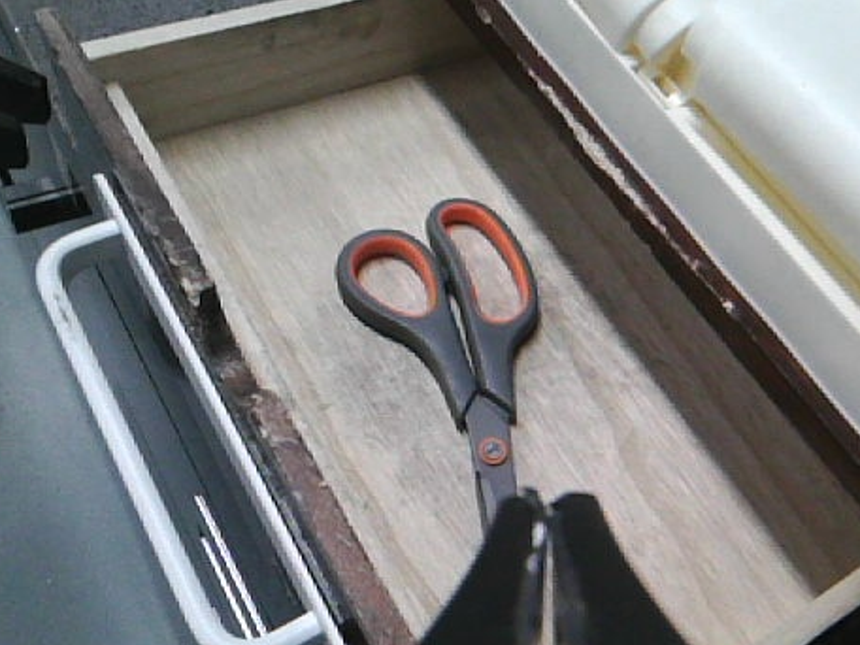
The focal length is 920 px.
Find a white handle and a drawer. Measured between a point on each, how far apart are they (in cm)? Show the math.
White handle: pixel (83, 246), depth ~ 31.1 cm
Drawer: pixel (276, 131), depth ~ 40.9 cm
Gap in the image plane ~ 6.7 cm
Depth gap = 40.9 - 31.1 = 9.8 cm
Distance = sqrt(gap in the image plane**2 + depth gap**2) = sqrt(6.7**2 + 9.8**2) = 11.9 cm
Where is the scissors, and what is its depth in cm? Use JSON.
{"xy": [474, 372], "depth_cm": 35.2}
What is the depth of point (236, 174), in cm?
39.1
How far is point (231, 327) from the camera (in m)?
0.305
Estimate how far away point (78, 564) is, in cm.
124.1
